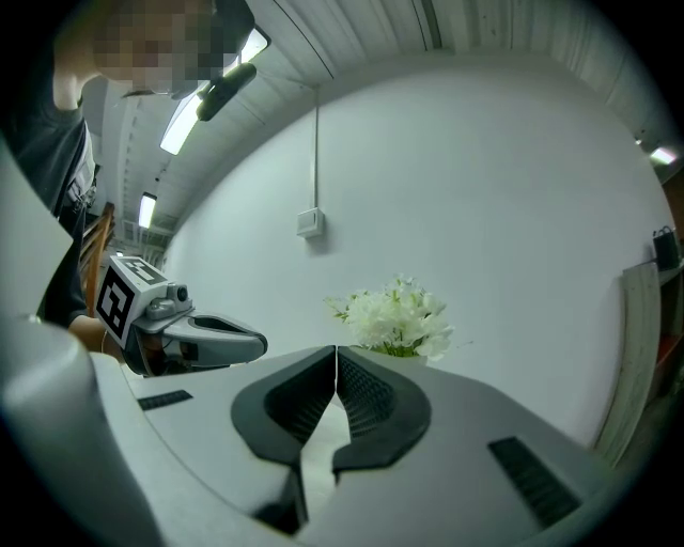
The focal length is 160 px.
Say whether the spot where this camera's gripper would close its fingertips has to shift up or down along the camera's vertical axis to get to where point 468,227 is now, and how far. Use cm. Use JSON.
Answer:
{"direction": "up", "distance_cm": 16.4}

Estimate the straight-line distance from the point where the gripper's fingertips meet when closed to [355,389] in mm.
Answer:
33

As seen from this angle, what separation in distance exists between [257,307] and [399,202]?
70.3 cm

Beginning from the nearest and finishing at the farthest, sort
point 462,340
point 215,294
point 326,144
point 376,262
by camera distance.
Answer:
point 462,340, point 376,262, point 326,144, point 215,294

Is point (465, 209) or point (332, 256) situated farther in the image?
point (332, 256)

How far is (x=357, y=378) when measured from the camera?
0.269ft

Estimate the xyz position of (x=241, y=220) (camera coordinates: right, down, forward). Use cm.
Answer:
(-61.5, -30.2, 87.1)

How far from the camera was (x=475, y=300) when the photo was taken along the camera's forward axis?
31.9cm

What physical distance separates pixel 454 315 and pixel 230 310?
1015mm

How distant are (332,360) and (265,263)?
681 millimetres

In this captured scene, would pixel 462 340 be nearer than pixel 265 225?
Yes

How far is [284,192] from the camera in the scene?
0.704 m

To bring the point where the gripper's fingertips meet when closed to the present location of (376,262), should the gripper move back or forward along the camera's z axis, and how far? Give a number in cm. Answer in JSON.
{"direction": "forward", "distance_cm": 34.4}

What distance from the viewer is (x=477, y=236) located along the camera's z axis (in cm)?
33.5

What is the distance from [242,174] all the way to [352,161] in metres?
0.990

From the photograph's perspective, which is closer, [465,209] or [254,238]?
[465,209]

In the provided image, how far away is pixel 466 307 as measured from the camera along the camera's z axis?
1.070 feet

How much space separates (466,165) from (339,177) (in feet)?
1.421

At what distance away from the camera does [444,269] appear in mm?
365

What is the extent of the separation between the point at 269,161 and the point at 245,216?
377mm

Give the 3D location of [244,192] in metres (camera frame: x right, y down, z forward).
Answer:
(-0.655, -0.519, 0.929)

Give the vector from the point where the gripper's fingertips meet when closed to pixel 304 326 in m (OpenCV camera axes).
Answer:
(-0.124, 0.143, 0.429)

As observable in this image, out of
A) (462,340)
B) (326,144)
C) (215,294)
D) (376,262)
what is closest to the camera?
(462,340)

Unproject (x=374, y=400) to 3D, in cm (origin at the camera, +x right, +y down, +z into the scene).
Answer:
(1.7, 6.6, 6.8)

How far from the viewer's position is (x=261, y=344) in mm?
154

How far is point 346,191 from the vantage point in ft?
1.759

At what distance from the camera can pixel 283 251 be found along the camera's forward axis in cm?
63.6
